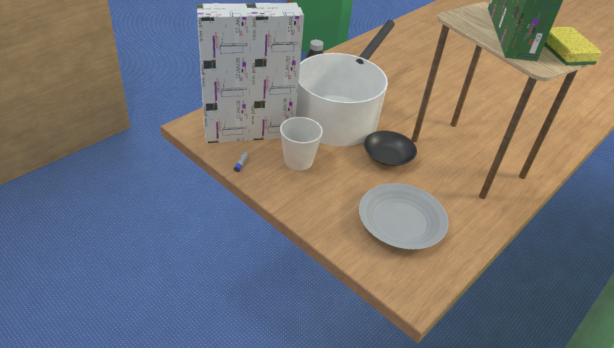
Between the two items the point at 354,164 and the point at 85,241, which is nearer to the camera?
the point at 354,164

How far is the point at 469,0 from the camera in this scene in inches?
70.28

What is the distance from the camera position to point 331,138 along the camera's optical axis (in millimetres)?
1126

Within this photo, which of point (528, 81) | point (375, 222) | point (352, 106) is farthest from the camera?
point (352, 106)

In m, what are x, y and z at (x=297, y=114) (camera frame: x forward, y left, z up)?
(1.150, 0.020, 0.131)

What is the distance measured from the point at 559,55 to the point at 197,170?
4.889 ft

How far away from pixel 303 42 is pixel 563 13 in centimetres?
139.5

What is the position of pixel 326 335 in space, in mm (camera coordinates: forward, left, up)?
(1596, -61, -490)

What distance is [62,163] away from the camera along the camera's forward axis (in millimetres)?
2058

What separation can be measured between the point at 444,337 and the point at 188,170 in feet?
3.718

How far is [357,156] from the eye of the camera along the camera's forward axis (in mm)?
1117

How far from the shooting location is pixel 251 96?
3.453ft

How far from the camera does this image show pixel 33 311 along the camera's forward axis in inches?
61.97

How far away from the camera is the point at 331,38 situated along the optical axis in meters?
2.679

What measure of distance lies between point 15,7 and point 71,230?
743 millimetres

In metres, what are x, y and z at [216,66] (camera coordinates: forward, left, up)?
(0.990, 0.171, 0.203)

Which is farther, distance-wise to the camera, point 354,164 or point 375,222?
point 354,164

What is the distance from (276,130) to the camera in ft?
3.681

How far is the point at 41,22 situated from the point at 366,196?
1352 mm

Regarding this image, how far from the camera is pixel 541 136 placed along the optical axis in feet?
3.391

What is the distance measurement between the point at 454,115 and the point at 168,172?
4.076 ft

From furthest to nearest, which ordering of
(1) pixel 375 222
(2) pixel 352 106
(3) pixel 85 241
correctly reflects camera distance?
1. (3) pixel 85 241
2. (2) pixel 352 106
3. (1) pixel 375 222

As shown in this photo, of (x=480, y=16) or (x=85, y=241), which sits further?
(x=85, y=241)
